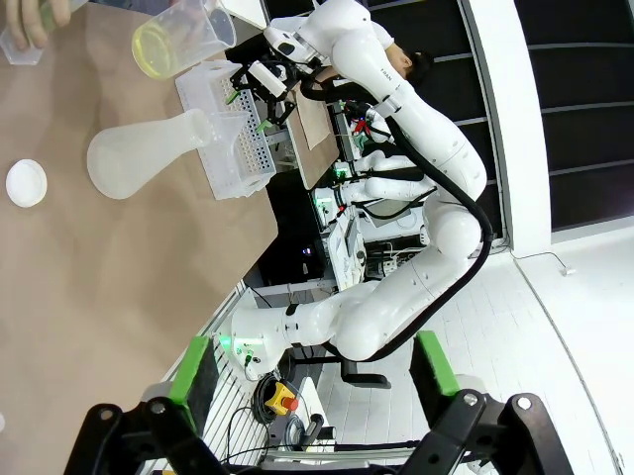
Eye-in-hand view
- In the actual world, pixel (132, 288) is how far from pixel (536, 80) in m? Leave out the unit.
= 5.04
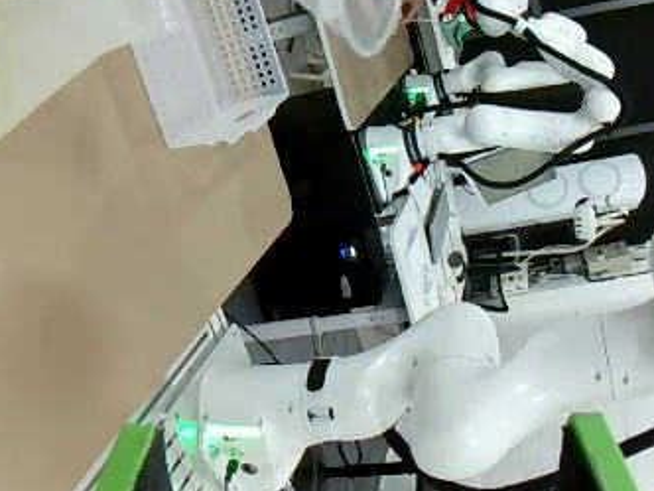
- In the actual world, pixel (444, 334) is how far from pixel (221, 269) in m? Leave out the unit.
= 0.29
